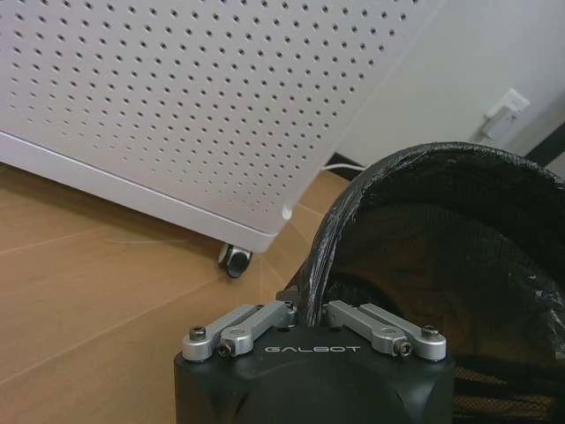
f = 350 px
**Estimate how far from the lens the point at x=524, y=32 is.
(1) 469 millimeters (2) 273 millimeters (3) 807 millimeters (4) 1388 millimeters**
3

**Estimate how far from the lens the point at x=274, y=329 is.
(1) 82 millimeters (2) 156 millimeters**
2

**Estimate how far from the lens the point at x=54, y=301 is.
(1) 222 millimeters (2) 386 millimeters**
2

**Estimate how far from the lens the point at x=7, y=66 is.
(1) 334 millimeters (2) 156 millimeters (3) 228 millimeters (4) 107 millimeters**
1

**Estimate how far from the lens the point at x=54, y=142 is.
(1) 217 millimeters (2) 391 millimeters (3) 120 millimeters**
2

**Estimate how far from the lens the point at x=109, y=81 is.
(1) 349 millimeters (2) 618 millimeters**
1

